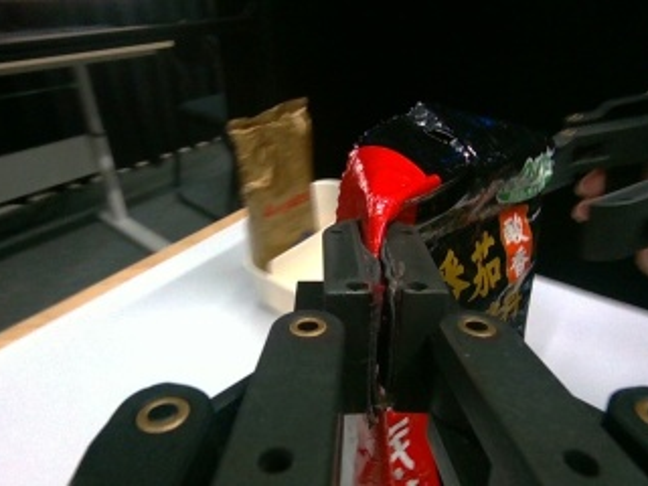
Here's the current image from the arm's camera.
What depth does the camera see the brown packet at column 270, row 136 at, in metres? 0.404m
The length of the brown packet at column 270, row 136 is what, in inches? 5.1in
